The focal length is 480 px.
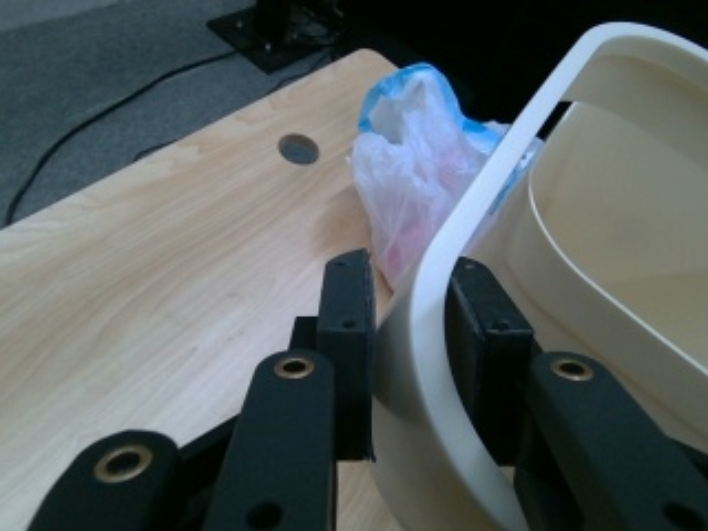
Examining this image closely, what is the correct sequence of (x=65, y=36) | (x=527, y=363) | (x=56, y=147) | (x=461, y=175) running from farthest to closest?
(x=65, y=36) > (x=56, y=147) > (x=461, y=175) > (x=527, y=363)

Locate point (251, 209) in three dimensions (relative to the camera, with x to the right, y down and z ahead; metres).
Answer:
(-0.105, -0.058, 0.491)

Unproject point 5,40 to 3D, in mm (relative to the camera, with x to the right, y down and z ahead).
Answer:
(-984, -635, 1350)

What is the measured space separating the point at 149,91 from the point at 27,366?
4.121 ft

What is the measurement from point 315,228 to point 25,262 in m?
0.257

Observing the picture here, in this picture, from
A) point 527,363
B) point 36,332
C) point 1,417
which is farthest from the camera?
point 36,332

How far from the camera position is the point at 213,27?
5.358 ft

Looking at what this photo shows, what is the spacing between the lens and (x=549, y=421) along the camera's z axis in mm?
63

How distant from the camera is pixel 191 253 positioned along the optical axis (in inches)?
17.51

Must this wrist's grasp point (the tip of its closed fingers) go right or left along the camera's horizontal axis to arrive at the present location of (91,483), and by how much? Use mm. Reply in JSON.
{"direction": "left", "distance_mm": 41}

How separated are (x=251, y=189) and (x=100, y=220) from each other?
5.74 inches

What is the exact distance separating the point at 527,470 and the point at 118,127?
57.69 inches

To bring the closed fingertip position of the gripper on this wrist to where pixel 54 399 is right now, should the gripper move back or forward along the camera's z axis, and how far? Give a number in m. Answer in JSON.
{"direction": "forward", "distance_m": 0.237}

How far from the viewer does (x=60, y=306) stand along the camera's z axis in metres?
0.386

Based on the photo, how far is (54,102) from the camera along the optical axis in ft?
4.224

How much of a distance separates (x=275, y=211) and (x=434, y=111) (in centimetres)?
19.5

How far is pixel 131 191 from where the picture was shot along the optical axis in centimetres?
46.1

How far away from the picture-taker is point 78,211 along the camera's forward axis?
0.434 meters

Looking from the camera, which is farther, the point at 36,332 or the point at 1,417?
the point at 36,332

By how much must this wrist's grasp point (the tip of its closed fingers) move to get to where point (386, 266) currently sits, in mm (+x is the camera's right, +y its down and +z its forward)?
(20, -5, 358)

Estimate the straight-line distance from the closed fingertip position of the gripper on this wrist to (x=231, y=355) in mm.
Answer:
322

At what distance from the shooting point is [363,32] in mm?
1654

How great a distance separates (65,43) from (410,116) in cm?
137.6

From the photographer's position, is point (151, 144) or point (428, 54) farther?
point (428, 54)

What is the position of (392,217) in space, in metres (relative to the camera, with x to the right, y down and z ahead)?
(0.036, -0.044, 0.448)

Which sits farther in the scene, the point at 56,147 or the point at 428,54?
the point at 428,54

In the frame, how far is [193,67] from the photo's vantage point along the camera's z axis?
1519mm
